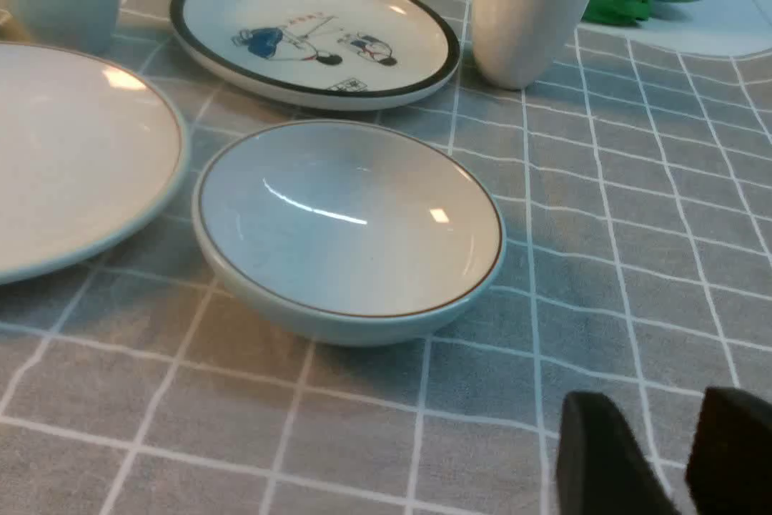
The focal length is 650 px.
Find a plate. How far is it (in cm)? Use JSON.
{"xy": [42, 157], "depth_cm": 30.5}
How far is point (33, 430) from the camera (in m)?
0.22
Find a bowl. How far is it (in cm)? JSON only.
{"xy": [350, 229], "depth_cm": 31.5}
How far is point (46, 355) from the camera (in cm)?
24.3
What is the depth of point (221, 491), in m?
0.22
